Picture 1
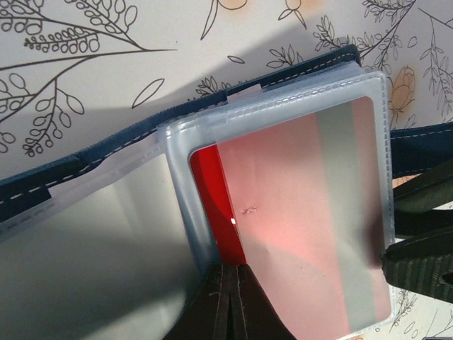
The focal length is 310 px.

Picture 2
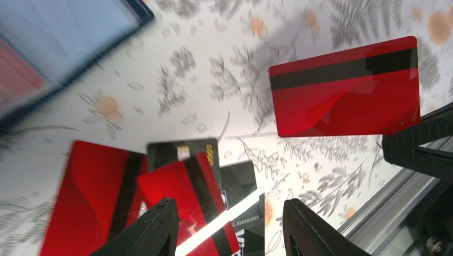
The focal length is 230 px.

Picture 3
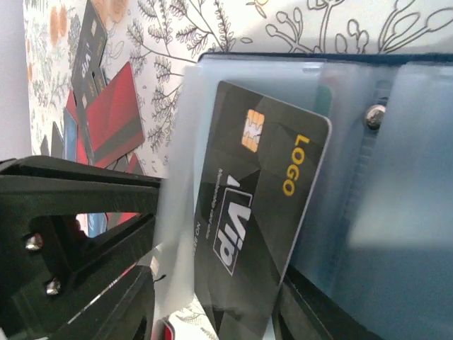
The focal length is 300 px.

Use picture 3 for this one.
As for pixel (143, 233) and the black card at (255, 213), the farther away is pixel (143, 233).
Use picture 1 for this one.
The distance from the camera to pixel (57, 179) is 7.0 centimeters.
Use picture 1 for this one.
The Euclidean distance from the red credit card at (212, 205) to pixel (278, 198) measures 1.9 centimeters.
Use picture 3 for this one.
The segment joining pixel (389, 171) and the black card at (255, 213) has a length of 3.8 centimeters.
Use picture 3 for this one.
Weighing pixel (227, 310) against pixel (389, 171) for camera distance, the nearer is pixel (389, 171).
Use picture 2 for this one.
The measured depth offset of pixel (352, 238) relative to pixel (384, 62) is 10.5 centimeters.
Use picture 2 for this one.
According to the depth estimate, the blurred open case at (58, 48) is 13.9 centimeters from the camera.
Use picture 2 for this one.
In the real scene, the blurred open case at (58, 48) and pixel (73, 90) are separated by 2.7 centimeters, point to point.
